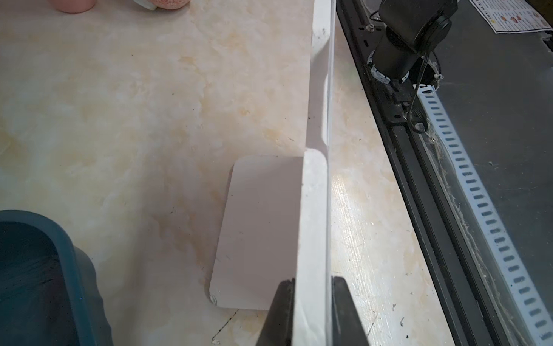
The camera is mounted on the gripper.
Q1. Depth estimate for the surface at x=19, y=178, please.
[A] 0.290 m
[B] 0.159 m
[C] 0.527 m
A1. A

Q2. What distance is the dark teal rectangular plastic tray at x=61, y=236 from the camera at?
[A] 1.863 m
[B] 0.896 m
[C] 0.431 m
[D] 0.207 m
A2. D

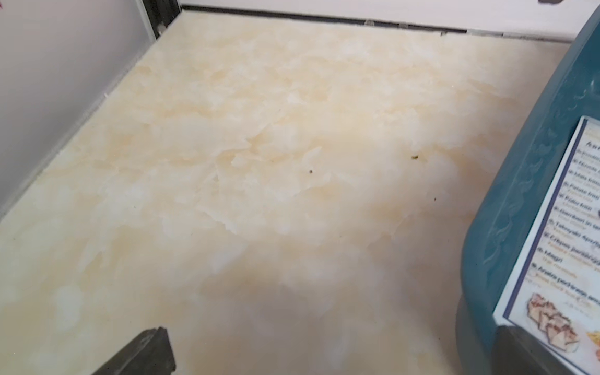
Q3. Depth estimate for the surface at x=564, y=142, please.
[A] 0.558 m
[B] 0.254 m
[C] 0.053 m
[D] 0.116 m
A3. B

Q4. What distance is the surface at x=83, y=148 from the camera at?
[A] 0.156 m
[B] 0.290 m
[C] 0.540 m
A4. B

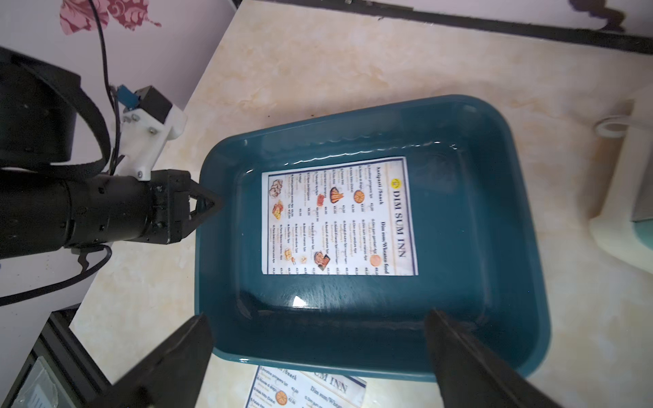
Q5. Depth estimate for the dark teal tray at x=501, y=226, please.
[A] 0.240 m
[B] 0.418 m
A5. A

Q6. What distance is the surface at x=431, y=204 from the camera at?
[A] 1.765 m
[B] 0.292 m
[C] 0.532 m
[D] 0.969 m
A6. B

